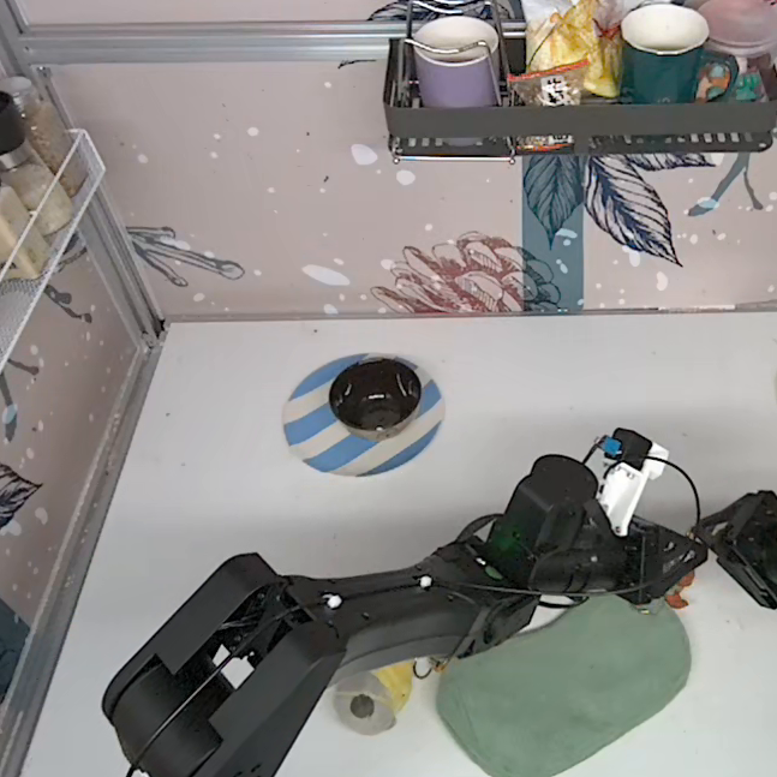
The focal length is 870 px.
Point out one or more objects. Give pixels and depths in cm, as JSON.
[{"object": "yellow snack packet", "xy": [579, 34], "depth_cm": 84.8}, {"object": "green mug", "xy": [667, 51], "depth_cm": 80.7}, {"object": "pink lidded jar", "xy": [743, 30], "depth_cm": 85.9}, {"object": "dark ceramic bowl", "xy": [375, 395], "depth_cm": 109.2}]
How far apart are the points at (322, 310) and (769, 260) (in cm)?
64.7
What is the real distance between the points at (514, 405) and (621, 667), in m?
0.372
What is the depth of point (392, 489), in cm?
105.9
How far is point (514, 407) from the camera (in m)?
1.128
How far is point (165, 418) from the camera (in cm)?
112.7
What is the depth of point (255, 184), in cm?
111.6
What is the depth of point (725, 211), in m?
1.199
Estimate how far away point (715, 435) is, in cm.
110.1
